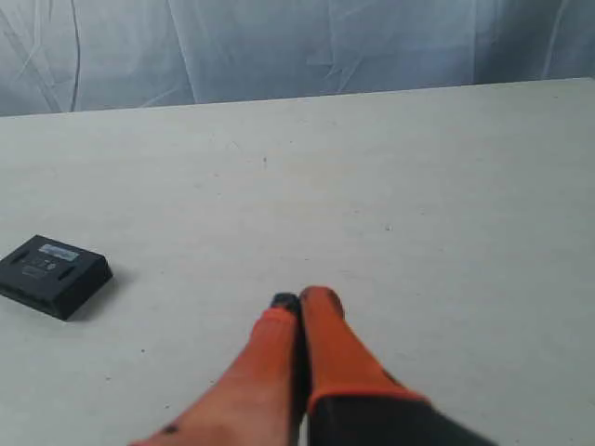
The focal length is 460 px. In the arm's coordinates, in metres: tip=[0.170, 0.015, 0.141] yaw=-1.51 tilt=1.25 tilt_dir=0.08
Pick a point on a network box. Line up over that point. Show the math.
Network box: pixel (54, 274)
Going straight down, the gripper lands: below the image
Error right in the image ≈ -0.197 m
Error up in the image ≈ 0.178 m
Image right, in the arm's axes = (cos(yaw), sin(yaw)) = (cos(-1.51), sin(-1.51)) = (0.061, -0.998)
Image up, in the arm's axes = (-sin(yaw), cos(yaw)) = (0.998, 0.061)
Move = error right * image right + error up * image up = -0.197 * (0.061, -0.998) + 0.178 * (0.998, 0.061) = (0.166, 0.207) m
Target = tip + move = (0.170, 0.015) + (0.166, 0.207) = (0.336, 0.222) m
Distance to move = sqrt(0.166^2 + 0.207^2) = 0.265 m
Lined up to begin with (within 0.02 m)? 0.265 >= 0.02, so no
